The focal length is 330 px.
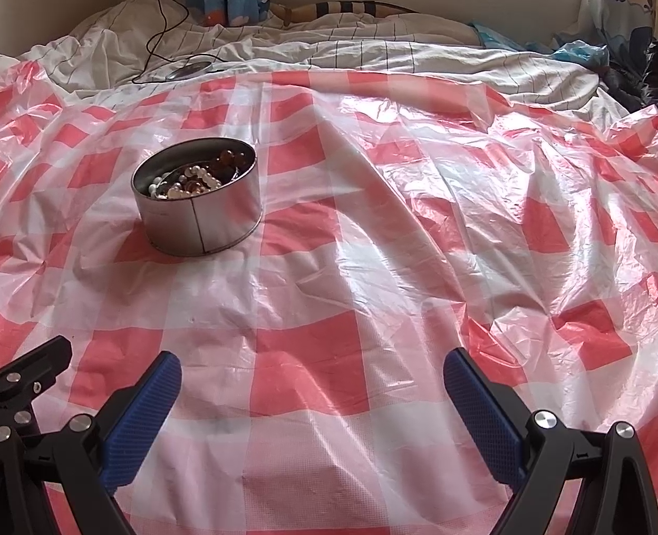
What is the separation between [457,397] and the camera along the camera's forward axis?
0.094 meters

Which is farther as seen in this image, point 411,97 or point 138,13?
point 138,13

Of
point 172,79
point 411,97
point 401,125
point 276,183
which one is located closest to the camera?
point 276,183

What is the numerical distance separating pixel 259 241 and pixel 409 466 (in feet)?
0.553

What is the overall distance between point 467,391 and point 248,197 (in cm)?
18.7

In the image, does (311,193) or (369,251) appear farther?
(311,193)

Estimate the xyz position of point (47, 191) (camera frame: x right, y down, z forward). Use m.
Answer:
(-0.302, -0.082, 0.244)

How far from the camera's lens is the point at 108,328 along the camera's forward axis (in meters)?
0.169

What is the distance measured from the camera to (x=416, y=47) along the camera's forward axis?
575mm

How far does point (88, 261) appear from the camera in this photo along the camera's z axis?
0.662ft

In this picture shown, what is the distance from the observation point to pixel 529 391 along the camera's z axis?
0.445ft

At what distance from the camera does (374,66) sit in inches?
22.39

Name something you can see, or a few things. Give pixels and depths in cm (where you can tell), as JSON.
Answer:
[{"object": "bedding", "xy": [364, 53], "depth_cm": 58.2}, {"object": "checked plastic sheet", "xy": [364, 280], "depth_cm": 19.2}, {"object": "beads", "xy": [193, 180]}]

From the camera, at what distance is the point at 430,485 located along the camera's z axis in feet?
0.334

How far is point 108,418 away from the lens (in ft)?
0.208

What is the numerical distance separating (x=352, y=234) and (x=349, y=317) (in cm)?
6.7

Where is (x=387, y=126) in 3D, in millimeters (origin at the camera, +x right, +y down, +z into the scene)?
(70, -166, 355)

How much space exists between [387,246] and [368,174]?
6.9cm
